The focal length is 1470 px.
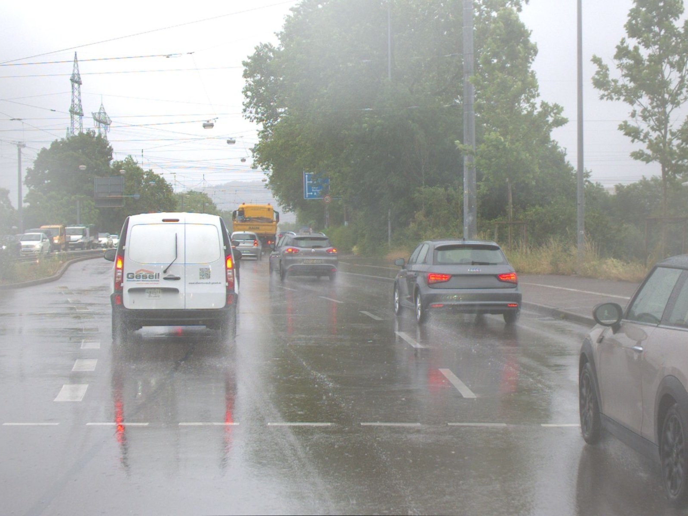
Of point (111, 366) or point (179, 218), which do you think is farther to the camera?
point (179, 218)

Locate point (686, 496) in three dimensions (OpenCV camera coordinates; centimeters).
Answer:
(195, 135, 842)

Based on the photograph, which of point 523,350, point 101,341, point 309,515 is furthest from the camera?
point 523,350

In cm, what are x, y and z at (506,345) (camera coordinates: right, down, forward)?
(255, 137, 2321)

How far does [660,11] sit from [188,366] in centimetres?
2113

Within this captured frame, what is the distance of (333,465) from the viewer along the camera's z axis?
388 inches

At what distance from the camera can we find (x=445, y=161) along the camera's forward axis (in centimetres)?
6418

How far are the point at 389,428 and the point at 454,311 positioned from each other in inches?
452

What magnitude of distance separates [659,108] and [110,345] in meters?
20.9

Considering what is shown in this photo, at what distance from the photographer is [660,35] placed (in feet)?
118

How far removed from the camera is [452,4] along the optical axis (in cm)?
6818

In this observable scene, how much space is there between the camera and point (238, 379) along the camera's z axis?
19.9 m

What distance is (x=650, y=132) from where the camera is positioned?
120 feet

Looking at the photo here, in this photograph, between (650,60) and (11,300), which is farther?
(11,300)

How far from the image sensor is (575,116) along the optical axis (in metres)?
48.8

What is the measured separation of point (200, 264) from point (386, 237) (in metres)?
51.0

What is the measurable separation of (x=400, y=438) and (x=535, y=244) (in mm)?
38979

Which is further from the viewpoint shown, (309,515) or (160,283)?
(160,283)

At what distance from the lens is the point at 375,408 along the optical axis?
13064 mm

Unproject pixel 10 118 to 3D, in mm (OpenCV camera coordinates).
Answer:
(-7953, -3319, 35069)

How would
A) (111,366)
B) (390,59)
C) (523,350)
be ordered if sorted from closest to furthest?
(111,366), (523,350), (390,59)

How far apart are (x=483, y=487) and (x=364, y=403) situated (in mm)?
4405

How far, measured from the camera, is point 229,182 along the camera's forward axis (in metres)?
19.9
